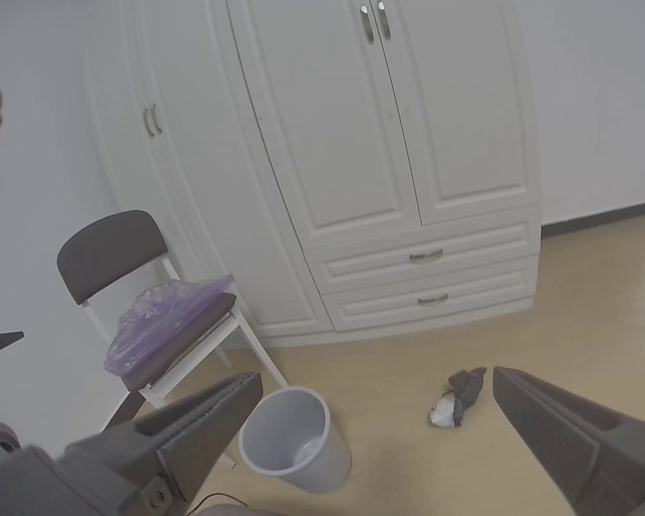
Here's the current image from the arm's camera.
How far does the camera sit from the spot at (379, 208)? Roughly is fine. 73 cm.
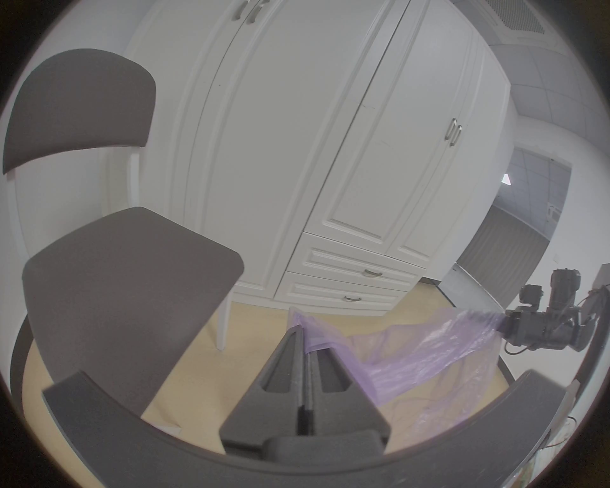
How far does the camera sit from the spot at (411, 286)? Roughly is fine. 88 cm.
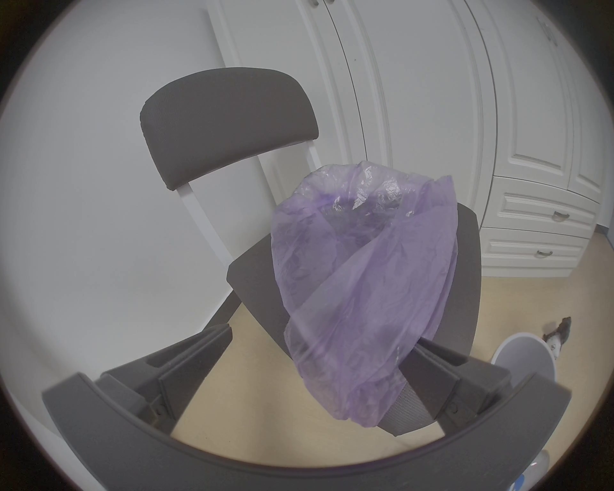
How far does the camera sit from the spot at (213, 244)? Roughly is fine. 30 cm.
